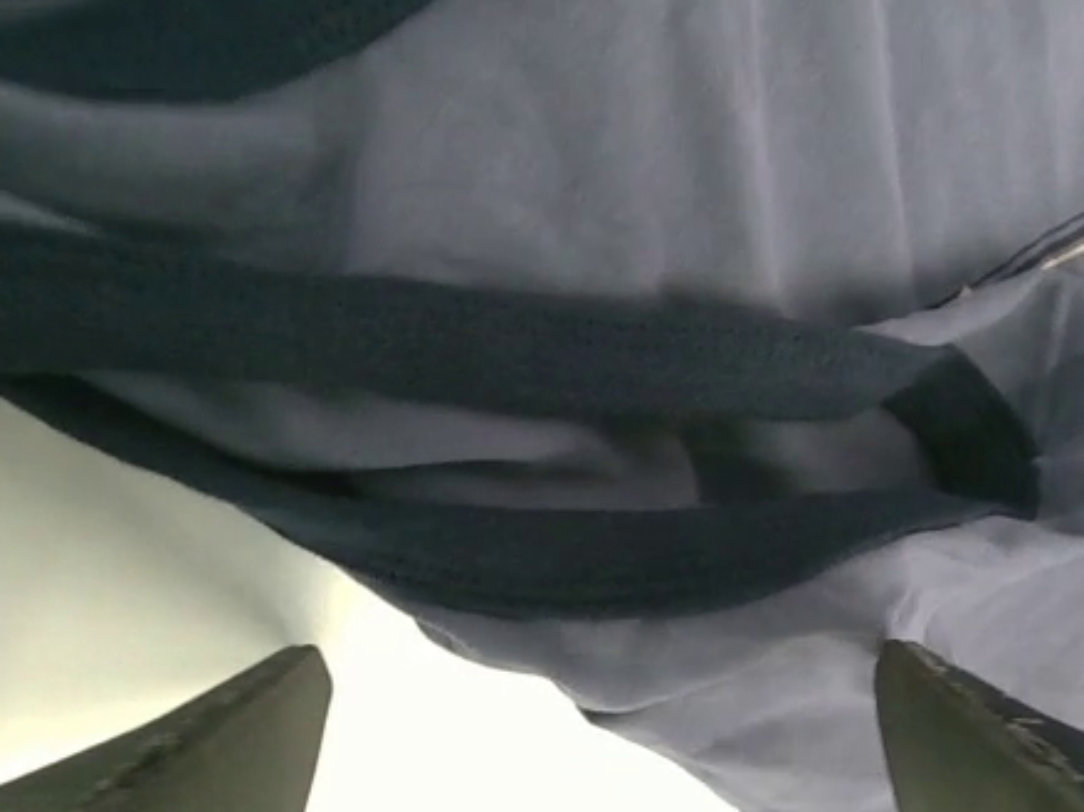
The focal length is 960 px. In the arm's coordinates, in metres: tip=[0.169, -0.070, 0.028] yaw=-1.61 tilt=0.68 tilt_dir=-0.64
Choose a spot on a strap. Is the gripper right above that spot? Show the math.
Strap: at (3, 304)
Going straight down, the gripper lands at: (597, 643)
Error right in the image ≈ -0.070 m
Error up in the image ≈ 0.054 m
Image right, in the arm's axes = (cos(yaw), sin(yaw)) = (cos(-1.61), sin(-1.61)) = (-0.039, -0.999)
Image up, in the arm's axes = (-sin(yaw), cos(yaw)) = (0.999, -0.039)
Move = error right * image right + error up * image up = -0.070 * (-0.039, -0.999) + 0.054 * (0.999, -0.039) = (0.057, 0.068) m
Goal = tip + move = (0.169, -0.070) + (0.057, 0.068) = (0.226, -0.002) m
Length of the move = sqrt(0.057^2 + 0.068^2) = 0.089 m
Lined up (within 0.02 m)? 0.089 >= 0.02, so no
